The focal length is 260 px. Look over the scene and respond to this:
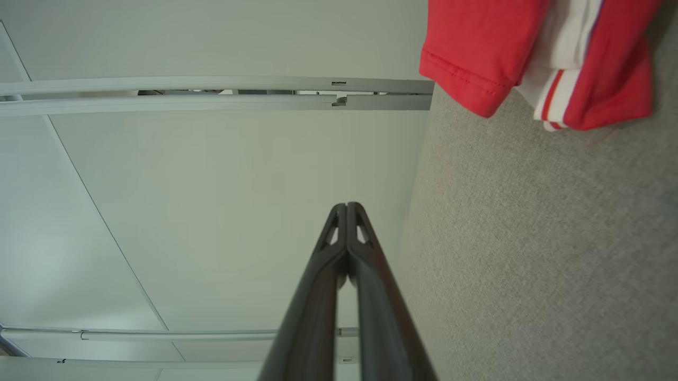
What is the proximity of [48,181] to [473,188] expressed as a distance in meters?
0.791

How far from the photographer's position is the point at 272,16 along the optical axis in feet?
1.366

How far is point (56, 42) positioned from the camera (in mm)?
409

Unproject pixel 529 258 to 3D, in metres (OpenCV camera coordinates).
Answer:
(0.110, 0.041, 0.148)

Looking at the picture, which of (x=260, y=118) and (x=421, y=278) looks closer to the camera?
(x=421, y=278)

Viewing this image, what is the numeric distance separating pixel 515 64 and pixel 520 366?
0.172 meters

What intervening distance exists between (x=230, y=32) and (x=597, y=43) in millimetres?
479

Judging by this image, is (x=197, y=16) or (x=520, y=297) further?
(x=197, y=16)

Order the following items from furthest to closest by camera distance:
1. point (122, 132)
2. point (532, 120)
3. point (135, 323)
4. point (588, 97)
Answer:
1. point (135, 323)
2. point (122, 132)
3. point (532, 120)
4. point (588, 97)

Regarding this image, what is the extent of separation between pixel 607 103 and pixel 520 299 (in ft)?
0.378

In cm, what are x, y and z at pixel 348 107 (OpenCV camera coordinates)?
(1.8, -15.4, 49.7)

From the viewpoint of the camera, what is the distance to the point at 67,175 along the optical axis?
20.42 inches

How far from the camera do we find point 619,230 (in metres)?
0.103

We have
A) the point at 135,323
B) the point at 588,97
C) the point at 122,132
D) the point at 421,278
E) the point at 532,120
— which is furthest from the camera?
the point at 135,323

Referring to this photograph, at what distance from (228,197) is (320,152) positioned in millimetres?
230

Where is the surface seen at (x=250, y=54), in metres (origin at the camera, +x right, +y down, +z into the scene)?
(-0.153, -0.230, 0.445)

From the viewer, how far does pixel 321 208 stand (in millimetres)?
619

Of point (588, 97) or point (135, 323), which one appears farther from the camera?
point (135, 323)

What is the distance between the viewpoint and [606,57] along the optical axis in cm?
9.5

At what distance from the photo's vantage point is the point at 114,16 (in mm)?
400

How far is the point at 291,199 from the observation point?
599 mm

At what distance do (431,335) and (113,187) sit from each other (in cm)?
65.6

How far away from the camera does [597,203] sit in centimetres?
11.1
